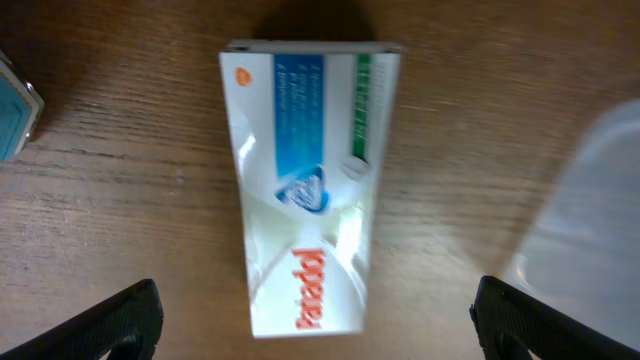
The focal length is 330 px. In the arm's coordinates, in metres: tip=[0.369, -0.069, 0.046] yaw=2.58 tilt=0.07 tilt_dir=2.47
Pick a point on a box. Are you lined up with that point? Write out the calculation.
Box: at (310, 90)
Where the gripper would land: (314, 248)
Gap right in the image ≈ -0.001 m
Gap up in the image ≈ 0.055 m
Image right, in the arm's axes = (cos(yaw), sin(yaw)) = (cos(2.58), sin(2.58)) = (-0.846, 0.533)
Image up, in the arm's axes = (-sin(yaw), cos(yaw)) = (-0.533, -0.846)
Move = gap right * image right + gap up * image up = -0.001 * (-0.846, 0.533) + 0.055 * (-0.533, -0.846) = (-0.028, -0.047) m
Goal = tip + move = (0.369, -0.069) + (-0.028, -0.047) = (0.341, -0.116) m
Distance to move = sqrt((-0.028)^2 + (-0.047)^2) = 0.055 m
Lined up (within 0.02 m)? 0.055 >= 0.02, so no
